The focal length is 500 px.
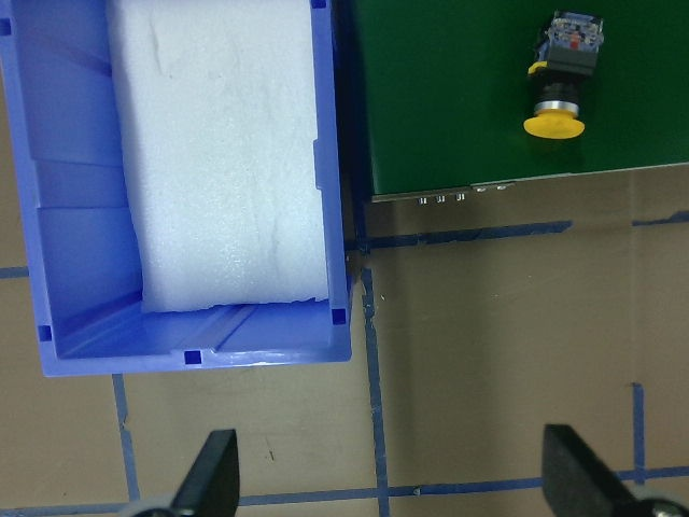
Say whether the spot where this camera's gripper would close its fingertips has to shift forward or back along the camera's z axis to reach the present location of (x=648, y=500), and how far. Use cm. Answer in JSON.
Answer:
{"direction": "back", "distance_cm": 5.5}

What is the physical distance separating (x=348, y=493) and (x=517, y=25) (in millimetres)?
424

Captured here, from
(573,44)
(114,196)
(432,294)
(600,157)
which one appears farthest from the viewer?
(432,294)

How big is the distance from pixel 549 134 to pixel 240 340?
25.7 centimetres

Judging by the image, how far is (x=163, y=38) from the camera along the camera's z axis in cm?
39.9

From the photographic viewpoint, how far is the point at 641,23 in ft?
1.142

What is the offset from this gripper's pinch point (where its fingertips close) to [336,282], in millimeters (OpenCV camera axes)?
(-19, -43, 153)

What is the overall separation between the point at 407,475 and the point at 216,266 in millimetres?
264

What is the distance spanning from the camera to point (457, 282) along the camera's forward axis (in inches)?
17.62

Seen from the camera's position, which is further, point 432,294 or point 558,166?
point 432,294

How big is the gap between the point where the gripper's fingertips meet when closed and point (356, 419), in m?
0.319

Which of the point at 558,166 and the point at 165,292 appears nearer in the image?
the point at 558,166

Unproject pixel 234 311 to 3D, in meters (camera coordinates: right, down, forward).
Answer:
(-0.092, 0.042, 0.407)

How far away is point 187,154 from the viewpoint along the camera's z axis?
408 millimetres

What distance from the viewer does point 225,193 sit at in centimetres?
41.1

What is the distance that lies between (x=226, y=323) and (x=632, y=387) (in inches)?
14.44

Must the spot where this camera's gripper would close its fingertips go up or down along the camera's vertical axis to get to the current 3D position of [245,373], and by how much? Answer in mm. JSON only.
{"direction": "down", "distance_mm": 47}

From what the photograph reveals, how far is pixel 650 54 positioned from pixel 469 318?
24.5 cm

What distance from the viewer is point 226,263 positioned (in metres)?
0.417

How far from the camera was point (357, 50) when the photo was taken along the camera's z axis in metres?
0.357

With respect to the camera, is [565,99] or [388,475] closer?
[565,99]

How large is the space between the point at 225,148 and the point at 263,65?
7.2cm

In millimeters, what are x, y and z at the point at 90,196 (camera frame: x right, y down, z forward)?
(-189, -47, 368)

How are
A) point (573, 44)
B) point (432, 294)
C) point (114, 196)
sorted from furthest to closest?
point (432, 294), point (114, 196), point (573, 44)

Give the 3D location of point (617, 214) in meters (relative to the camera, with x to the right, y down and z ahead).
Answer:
(0.236, -0.040, 0.437)

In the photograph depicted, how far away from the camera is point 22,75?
30.5cm

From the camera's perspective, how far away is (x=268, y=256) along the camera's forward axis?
41.6 cm
